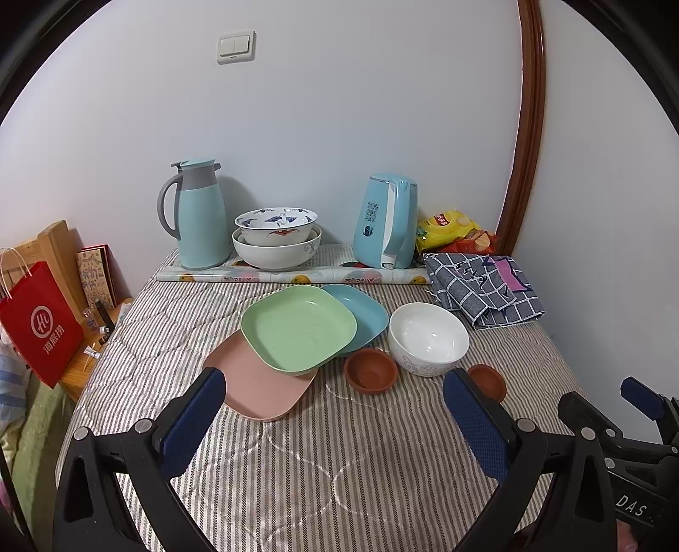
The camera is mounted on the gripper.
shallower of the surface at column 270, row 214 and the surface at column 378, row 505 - The surface at column 378, row 505
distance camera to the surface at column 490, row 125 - 0.520 m
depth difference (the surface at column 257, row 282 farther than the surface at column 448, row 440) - 0.236 m
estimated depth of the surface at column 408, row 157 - 0.576 m
